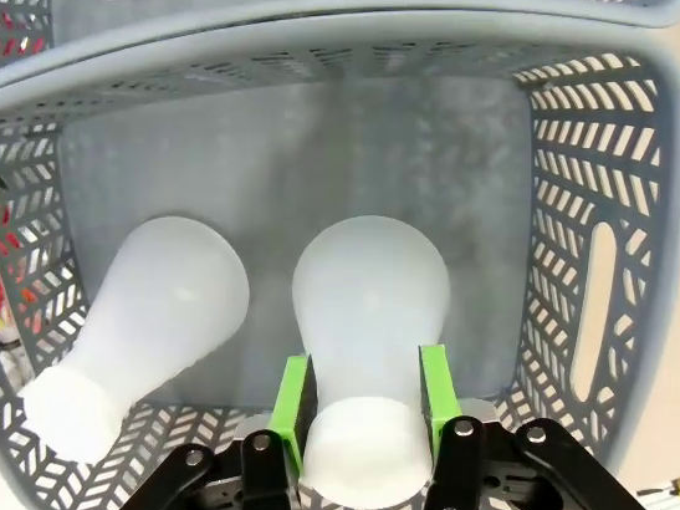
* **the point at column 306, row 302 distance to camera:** 20.1 centimetres
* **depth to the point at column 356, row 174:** 23.7 centimetres
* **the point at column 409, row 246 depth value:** 21.9 centimetres
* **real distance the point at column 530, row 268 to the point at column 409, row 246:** 8.2 centimetres
